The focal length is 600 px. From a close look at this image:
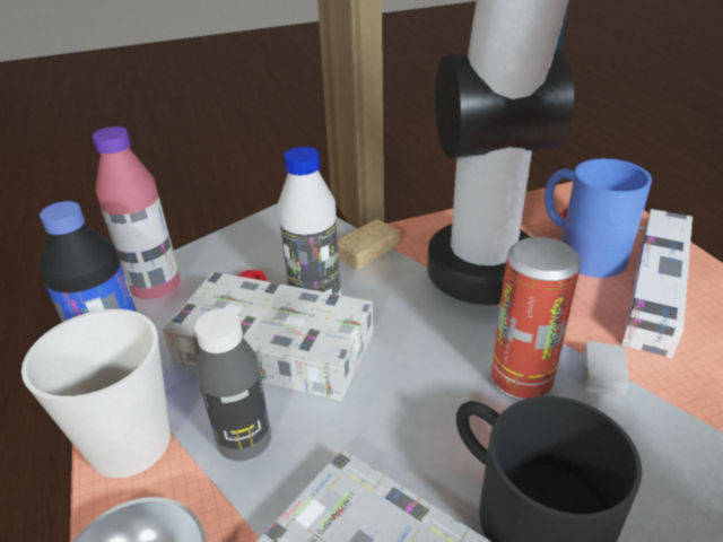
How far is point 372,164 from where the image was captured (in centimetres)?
206.1

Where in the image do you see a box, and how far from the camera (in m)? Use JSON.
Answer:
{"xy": [282, 331], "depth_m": 0.524}

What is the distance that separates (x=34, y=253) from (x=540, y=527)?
7.585ft

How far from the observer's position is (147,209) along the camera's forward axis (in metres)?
0.58

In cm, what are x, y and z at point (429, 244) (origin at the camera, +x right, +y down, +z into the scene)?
(7.3, -2.8, 63.8)

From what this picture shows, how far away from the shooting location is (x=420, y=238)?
0.71 metres

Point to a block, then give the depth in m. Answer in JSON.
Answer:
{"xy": [606, 369], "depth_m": 0.508}

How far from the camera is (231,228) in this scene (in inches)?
29.02

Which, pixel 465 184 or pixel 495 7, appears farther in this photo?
pixel 465 184

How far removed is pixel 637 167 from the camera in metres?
0.62

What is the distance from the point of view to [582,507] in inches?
16.57

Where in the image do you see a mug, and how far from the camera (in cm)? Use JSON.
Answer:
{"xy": [601, 212], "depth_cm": 59.6}

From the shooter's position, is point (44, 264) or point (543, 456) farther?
point (44, 264)

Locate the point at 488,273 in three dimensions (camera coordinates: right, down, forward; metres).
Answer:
(0.125, 0.003, 0.590)

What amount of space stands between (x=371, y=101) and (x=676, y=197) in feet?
4.43

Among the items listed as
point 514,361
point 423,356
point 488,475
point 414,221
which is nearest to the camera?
point 488,475

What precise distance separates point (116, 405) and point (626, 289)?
49.5 cm

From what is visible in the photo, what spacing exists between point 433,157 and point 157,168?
1.27 metres

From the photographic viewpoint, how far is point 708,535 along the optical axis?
0.41 metres

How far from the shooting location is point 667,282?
0.57 meters
